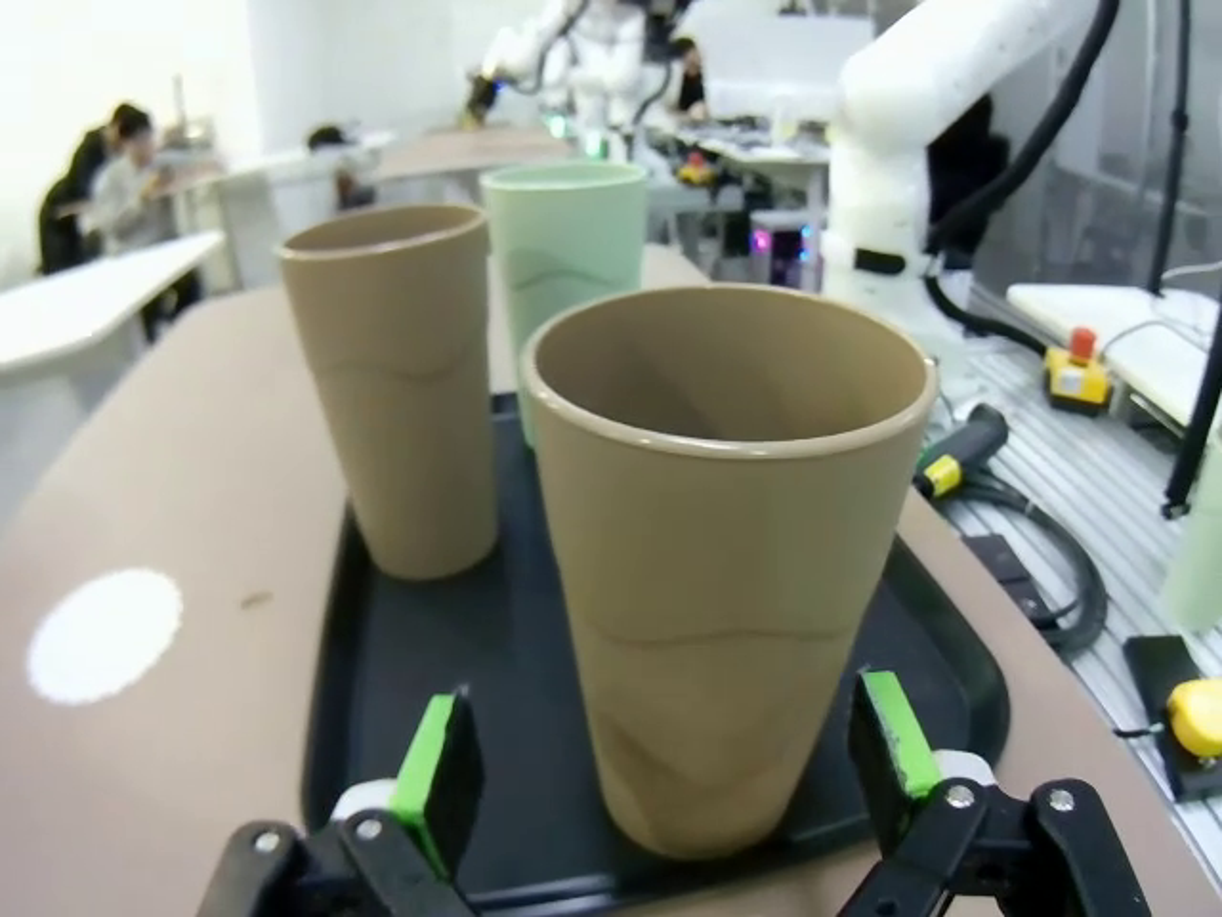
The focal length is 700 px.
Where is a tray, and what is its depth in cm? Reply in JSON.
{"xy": [485, 629], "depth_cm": 29.1}
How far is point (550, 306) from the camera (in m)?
0.343
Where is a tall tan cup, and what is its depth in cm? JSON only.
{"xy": [791, 463], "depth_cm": 10.8}
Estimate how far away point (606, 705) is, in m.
0.165
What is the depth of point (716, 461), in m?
0.108
